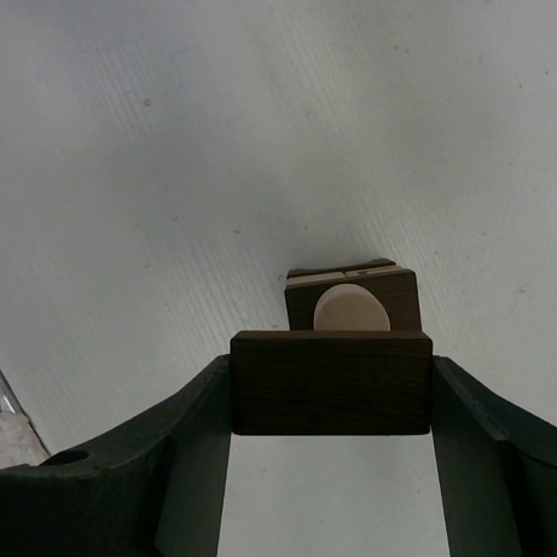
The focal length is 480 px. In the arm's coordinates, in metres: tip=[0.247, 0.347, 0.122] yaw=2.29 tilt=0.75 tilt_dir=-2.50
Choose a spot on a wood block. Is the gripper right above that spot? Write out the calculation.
Wood block: pixel (306, 381)
Where the gripper would land: (337, 354)
Gap right in the image ≈ -0.010 m
Gap up in the image ≈ -0.003 m
Image right, in the arm's axes = (cos(yaw), sin(yaw)) = (cos(2.29), sin(2.29)) = (-0.659, 0.752)
Image up, in the arm's axes = (-sin(yaw), cos(yaw)) = (-0.752, -0.659)
Move = gap right × image right + gap up × image up = -0.010 × (-0.659, 0.752) + (-0.003) × (-0.752, -0.659) = (0.009, -0.006) m
New position = tip + move = (0.247, 0.347) + (0.009, -0.006) = (0.256, 0.341) m
Length of the move = √(0.009² + (-0.006)²) = 0.011 m
Lined up (within 0.02 m)? 0.011 < 0.02, so yes
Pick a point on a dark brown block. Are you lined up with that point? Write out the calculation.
Dark brown block: pixel (393, 283)
Where the gripper would land: (337, 354)
Gap right in the image ≈ 0.029 m
Gap up in the image ≈ 0.016 m
Image right, in the arm's axes = (cos(yaw), sin(yaw)) = (cos(2.29), sin(2.29)) = (-0.659, 0.752)
Image up, in the arm's axes = (-sin(yaw), cos(yaw)) = (-0.752, -0.659)
Move = gap right × image right + gap up × image up = 0.029 × (-0.659, 0.752) + 0.016 × (-0.752, -0.659) = (-0.031, 0.011) m
New position = tip + move = (0.247, 0.347) + (-0.031, 0.011) = (0.216, 0.358) m
Length of the move = √((-0.031)² + 0.011²) = 0.033 m
Lined up (within 0.02 m)? 0.033 ≥ 0.02, so no
